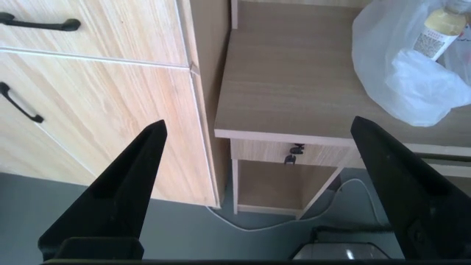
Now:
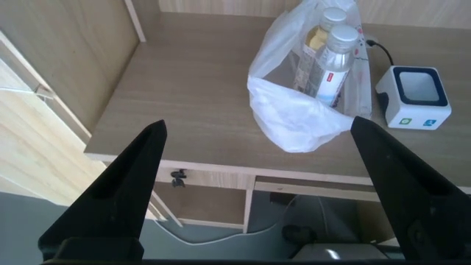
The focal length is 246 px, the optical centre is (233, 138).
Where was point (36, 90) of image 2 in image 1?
[191, 67]
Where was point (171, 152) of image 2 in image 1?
[295, 127]
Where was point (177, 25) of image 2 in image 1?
[261, 13]
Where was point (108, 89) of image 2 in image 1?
[216, 72]
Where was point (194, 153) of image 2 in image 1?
[320, 128]
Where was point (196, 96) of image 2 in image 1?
[303, 78]
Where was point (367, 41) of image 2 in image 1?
hidden
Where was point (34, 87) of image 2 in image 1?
[189, 64]
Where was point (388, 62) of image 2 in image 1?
out of view
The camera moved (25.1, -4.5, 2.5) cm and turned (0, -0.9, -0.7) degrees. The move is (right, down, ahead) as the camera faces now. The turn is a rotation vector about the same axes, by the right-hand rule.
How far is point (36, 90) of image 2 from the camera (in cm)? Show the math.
In image 1: (191, 67)
Lens distortion: small
With the camera's turn undone = (191, 67) rotated by (0, 0.9, 0.7) degrees = (196, 67)
Disparity in x = 196 − 36 = 160 px
Pixels from centre = 196 − 233 = -37 px
Depth = (focal length × move right − pixels from centre × move ahead) ÷ disparity = (246 × 25.1 − (-37) × 2.5) ÷ 160 = (6174.6 − (-92.5)) ÷ 160 = 6267.1 ÷ 160 = 39.2 cm
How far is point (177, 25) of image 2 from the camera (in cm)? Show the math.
In image 1: (261, 13)
Lens distortion: small
With the camera's turn undone = (261, 13) rotated by (0, 0.9, 0.7) degrees = (266, 13)
Disparity in x = 266 − 177 = 89 px
Pixels from centre = 266 − 233 = 33 px
Depth = (focal length × move right − pixels from centre × move ahead) ÷ disparity = (246 × 25.1 − 33 × 2.5) ÷ 89 = (6174.6 − 82.5) ÷ 89 = 6092.1 ÷ 89 = 68.5 cm
